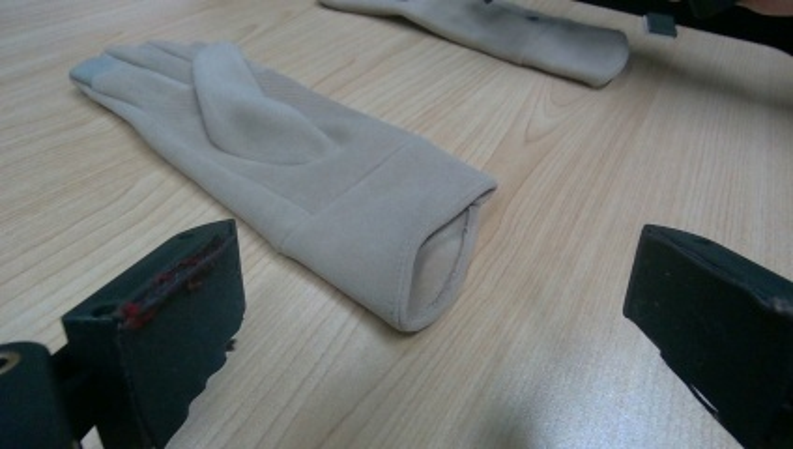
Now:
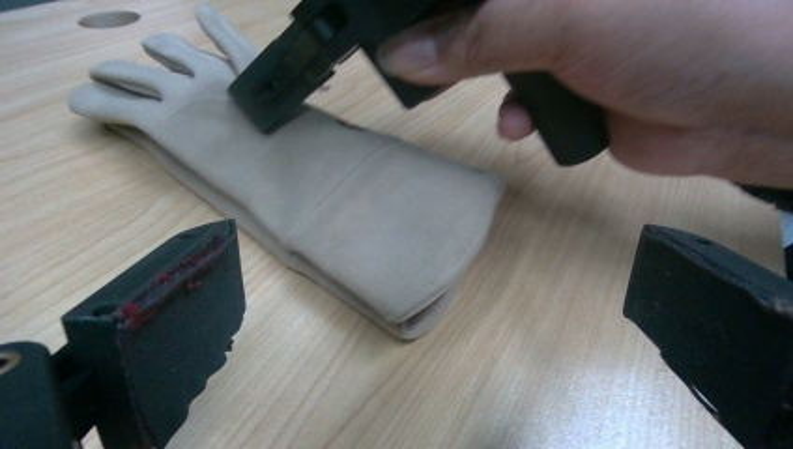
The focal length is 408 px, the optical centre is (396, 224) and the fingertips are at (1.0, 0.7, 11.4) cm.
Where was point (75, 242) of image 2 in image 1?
[50, 224]
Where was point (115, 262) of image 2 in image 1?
[92, 246]
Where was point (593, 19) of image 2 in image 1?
out of view
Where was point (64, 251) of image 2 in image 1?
[37, 234]
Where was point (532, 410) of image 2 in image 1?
[541, 409]
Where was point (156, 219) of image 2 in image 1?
[138, 200]
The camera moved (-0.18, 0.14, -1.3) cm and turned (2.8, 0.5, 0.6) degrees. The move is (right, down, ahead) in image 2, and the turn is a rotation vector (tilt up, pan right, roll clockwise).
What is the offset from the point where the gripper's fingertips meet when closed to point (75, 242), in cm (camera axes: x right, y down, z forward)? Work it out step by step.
Match in image 1: (50, 224)
Lens distortion: small
With the camera's turn undone = (50, 224) rotated by (-2.8, -0.5, -0.6) degrees = (43, 248)
Parallax in x = 43 - 75 = -32 px
Pixels from centre = 43 - 396 = -353 px
Depth = (focal length * move right - pixels from centre * move ahead) / parallax = (408 * (-0.18) - (-353) * (-1.3)) / (-32) = (-73.44 - 458.9) / (-32) = -532.34 / (-32) = 16.6 cm
Right of the camera = (x - centre x) * depth / focal length = (75 - 396) * 16.6 / 408 = -13.1 cm
Down from the camera = (y - centre y) * depth / focal length = (242 - 224) * 16.6 / 408 = 0.7 cm
From the fingertips = (right, down, depth) - fingertips = (-13.1, 0.7, 16.6) - (1.0, 0.7, 11.4) = (-14.1, 0.0, 5.2) cm
Would the fingertips close on that exact spot? no
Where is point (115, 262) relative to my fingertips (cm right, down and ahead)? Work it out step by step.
Match in image 1: (92, 246)
Lens distortion: small
With the camera's turn undone = (92, 246) rotated by (-2.8, -0.5, -0.6) degrees = (86, 270)
Parallax in x = 86 - 115 = -29 px
Pixels from centre = 86 - 396 = -310 px
Depth = (focal length * move right - pixels from centre * move ahead) / parallax = (408 * (-0.18) - (-310) * (-1.3)) / (-29) = (-73.44 - 403) / (-29) = -476.44 / (-29) = 16.4 cm
Right of the camera ≈ -11.5 cm
Down from the camera ≈ 1.5 cm
From the fingertips = (right, down, depth) - fingertips = (-11.5, 1.5, 16.4) - (1.0, 0.7, 11.4) = (-12.5, 0.8, 5.0) cm
Would the fingertips close on that exact spot? no
